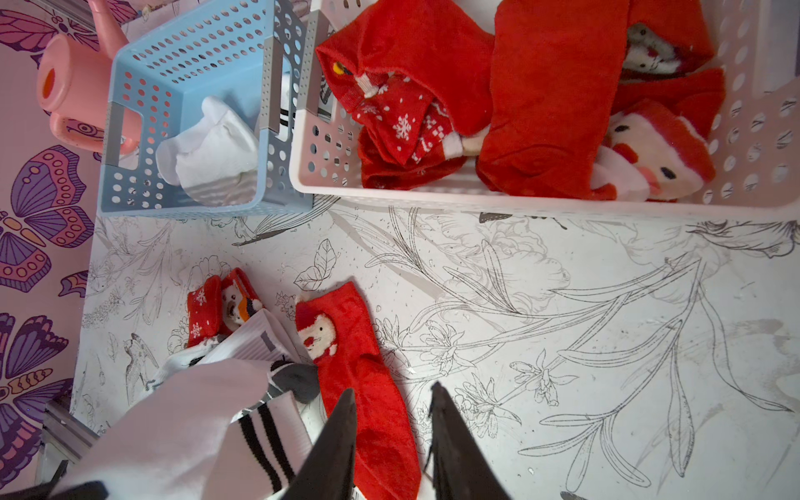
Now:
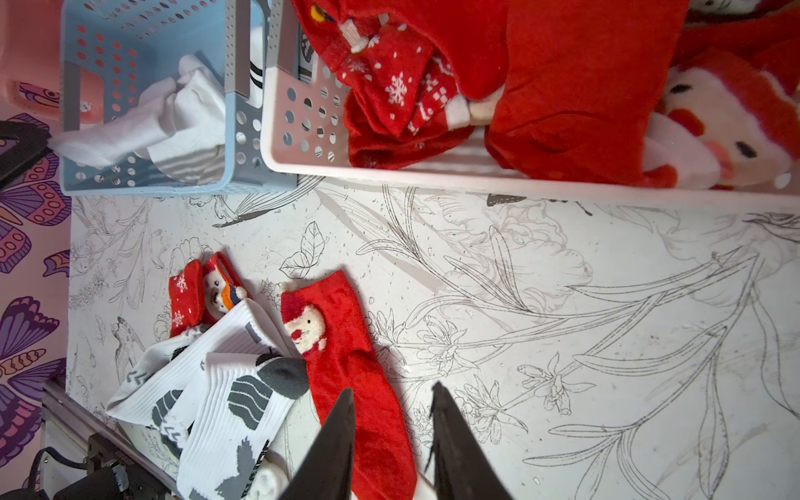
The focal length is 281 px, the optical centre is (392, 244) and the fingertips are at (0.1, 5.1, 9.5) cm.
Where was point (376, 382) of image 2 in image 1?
[383, 384]
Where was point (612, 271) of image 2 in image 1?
[586, 276]
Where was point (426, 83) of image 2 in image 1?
[427, 122]
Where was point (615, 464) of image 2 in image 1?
[599, 450]
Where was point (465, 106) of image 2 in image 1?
[458, 141]
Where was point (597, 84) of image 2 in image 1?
[560, 124]
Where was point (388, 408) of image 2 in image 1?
[394, 408]
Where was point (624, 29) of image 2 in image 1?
[578, 84]
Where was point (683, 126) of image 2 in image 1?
[622, 155]
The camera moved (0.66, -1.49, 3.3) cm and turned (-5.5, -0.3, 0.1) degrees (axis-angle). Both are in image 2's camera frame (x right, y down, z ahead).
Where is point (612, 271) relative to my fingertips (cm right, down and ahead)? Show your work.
In image 1: (586, 276)
Lens distortion: small
With the camera's turn undone = (586, 276) rotated by (5.5, 0.3, -0.1) degrees = (587, 249)
Disparity in x = 587 − 612 = -25 px
Pixels from centre = 587 − 392 = 195 px
Depth = (focal length × move right − pixels from centre × move ahead) ÷ disparity = (281 × 0.66 − 195 × 3.3) ÷ (-25) = (185.46 − 643.5) ÷ (-25) = -458.04 ÷ (-25) = 18.3 cm
Right of the camera = (x − centre x) × depth ÷ focal length = (612 − 392) × 18.3 ÷ 281 = 14.3 cm
Down from the camera = (y − centre y) × depth ÷ focal length = (271 − 244) × 18.3 ÷ 281 = 1.8 cm
From the fingertips = (right, down, depth) − fingertips = (14.3, 1.8, 18.3) − (0.1, 5.1, 9.5) = (14.2, -3.3, 8.8) cm
Would closing now pinch that exact spot? no
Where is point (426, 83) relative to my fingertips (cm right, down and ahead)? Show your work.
In image 1: (427, 122)
Lens distortion: small
With the camera's turn undone = (427, 122) rotated by (5.5, 0.3, -0.1) degrees = (430, 88)
Disparity in y = 88 − 83 = 5 px, too small to triangulate
Depth ≈ 18.3 cm
Right of the camera ≈ 2.2 cm
Down from the camera ≈ -9.8 cm
From the fingertips = (right, down, depth) − fingertips = (2.2, -9.8, 18.3) − (0.1, 5.1, 9.5) = (2.1, -14.9, 8.8) cm
Would closing now pinch that exact spot? no
